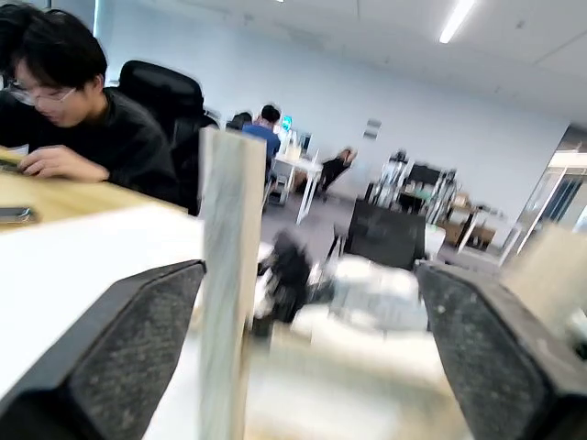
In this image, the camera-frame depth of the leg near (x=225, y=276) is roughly 0.106 m.
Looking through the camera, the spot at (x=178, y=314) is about 0.079 m away.
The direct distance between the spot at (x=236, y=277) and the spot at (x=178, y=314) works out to 0.031 m.
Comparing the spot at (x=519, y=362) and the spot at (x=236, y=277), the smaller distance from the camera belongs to the spot at (x=519, y=362).
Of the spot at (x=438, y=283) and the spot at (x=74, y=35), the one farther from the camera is the spot at (x=74, y=35).
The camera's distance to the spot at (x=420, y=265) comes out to 0.093 m.
